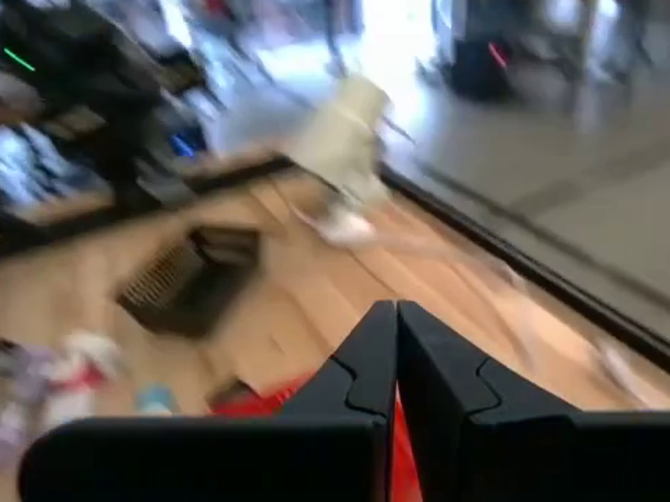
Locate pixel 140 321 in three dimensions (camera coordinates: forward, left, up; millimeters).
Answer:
(498, 208, -75)

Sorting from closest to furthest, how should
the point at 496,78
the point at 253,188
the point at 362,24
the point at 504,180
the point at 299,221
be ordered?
the point at 299,221 < the point at 253,188 < the point at 504,180 < the point at 496,78 < the point at 362,24

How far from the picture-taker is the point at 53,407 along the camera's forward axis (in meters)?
0.414

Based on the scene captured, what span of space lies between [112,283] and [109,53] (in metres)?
0.274

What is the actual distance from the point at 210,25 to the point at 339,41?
124.7 centimetres

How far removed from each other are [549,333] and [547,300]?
48mm

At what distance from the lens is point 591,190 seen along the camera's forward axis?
221.4 cm

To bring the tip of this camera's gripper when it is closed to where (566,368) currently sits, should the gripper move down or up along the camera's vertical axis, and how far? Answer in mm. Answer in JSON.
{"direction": "down", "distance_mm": 89}

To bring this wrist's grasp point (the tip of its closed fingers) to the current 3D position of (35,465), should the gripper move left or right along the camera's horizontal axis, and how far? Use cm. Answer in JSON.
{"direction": "left", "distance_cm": 4.0}

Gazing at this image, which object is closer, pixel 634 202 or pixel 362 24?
pixel 634 202

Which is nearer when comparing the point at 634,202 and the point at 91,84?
the point at 91,84

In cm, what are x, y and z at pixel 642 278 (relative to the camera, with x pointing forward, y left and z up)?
(166.3, -117.1, -10.4)

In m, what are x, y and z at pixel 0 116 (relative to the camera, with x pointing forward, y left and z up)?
(1.421, 1.011, 0.408)

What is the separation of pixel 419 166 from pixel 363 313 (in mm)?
2284

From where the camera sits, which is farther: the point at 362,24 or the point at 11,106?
the point at 362,24

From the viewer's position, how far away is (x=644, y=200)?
2.096 metres

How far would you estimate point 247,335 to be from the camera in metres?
0.484

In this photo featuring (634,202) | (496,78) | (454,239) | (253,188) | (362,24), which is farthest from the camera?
(362,24)

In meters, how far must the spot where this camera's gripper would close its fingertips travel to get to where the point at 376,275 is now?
0.434

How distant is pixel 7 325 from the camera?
0.546 metres

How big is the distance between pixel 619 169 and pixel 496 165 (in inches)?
25.29

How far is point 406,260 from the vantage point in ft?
1.828

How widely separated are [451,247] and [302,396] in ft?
1.726

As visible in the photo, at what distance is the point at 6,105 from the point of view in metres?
1.449

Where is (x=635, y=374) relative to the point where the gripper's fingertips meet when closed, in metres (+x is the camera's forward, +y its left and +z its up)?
(0.271, -0.245, -0.089)

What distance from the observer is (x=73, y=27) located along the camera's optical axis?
19.29 inches

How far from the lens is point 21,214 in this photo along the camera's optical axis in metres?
0.771
